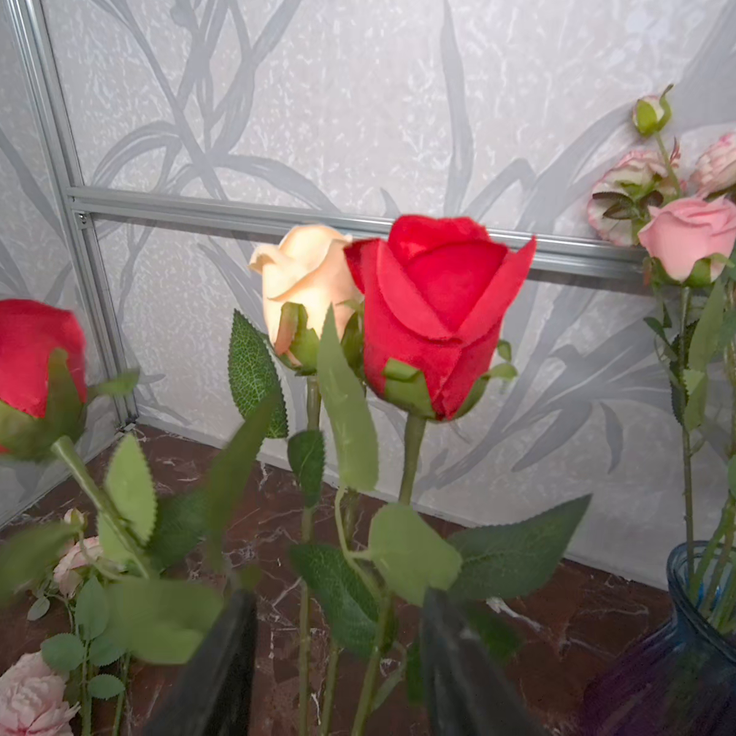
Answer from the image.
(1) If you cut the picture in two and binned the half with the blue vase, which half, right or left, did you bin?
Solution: Right.
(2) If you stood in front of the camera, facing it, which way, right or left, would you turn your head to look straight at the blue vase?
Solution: Left.
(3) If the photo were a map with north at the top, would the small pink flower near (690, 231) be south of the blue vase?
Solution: No.
